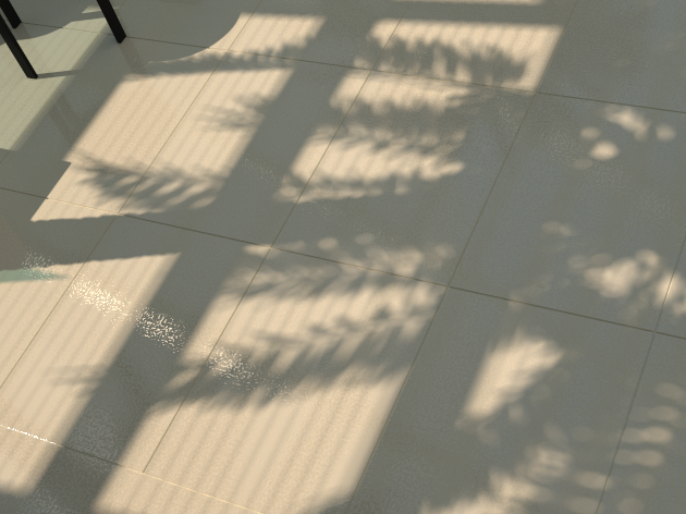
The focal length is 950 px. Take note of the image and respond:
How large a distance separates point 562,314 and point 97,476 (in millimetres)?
1888

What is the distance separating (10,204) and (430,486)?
2.60 m

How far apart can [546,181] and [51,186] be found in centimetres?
236

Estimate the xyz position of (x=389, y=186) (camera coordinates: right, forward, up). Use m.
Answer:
(0.20, 4.23, 0.30)

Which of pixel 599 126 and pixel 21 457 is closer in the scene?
pixel 21 457

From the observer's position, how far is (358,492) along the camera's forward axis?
3.32 meters

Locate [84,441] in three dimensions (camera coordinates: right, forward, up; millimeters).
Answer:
(-1020, 3710, -728)

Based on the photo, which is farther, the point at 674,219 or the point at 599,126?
the point at 599,126

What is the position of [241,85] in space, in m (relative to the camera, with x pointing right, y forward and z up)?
(-0.50, 4.87, 0.84)

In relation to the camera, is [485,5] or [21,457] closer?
[21,457]

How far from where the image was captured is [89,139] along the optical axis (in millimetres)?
4859

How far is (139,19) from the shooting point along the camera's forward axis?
5409mm

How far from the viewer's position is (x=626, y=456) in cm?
319

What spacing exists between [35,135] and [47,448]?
6.19 feet

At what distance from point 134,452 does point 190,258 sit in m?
0.95

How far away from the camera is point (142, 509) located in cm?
346

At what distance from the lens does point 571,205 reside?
3.94 metres

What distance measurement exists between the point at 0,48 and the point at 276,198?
2189 millimetres

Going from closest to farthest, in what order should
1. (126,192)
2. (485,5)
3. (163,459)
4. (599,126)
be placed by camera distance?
(163,459) → (599,126) → (126,192) → (485,5)

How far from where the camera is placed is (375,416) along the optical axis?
3503 mm

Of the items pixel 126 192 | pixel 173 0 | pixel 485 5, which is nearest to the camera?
pixel 126 192

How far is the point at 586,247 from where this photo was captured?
379 centimetres

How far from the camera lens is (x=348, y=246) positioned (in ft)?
13.3
